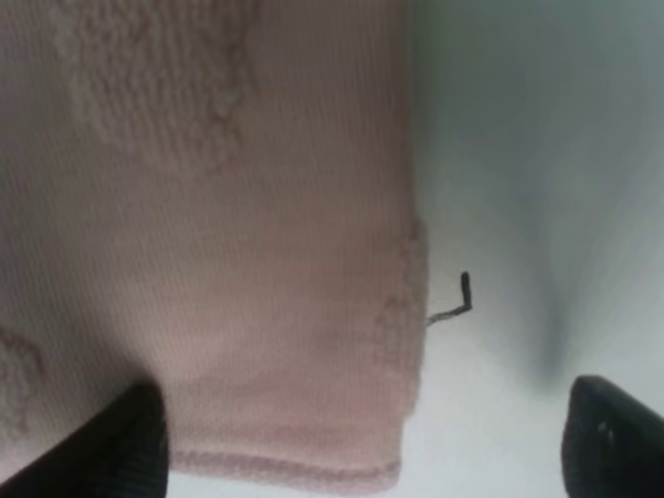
nearest to cam (pixel <645, 79>|pixel <631, 368>) - Pixel <645, 79>.
distance camera to pixel <49, 156> - 10.5 cm.
pixel <367, 247> depth - 11.2 cm.
